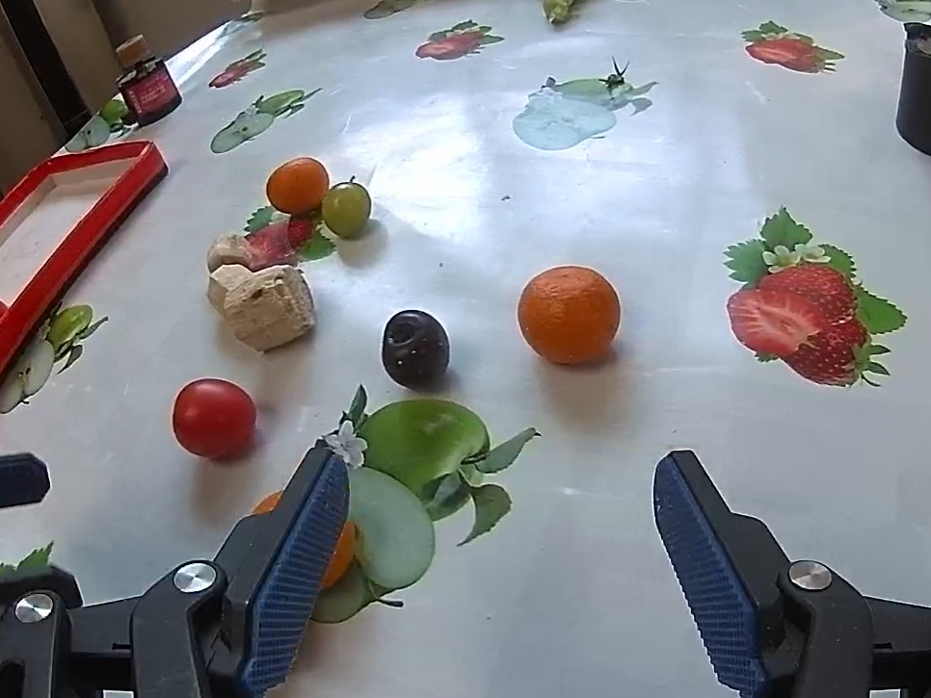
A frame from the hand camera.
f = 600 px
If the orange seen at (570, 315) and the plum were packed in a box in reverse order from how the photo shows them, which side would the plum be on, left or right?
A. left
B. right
B
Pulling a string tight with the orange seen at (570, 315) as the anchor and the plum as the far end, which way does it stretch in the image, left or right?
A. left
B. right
A
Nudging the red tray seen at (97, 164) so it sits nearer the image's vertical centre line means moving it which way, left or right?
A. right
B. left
A
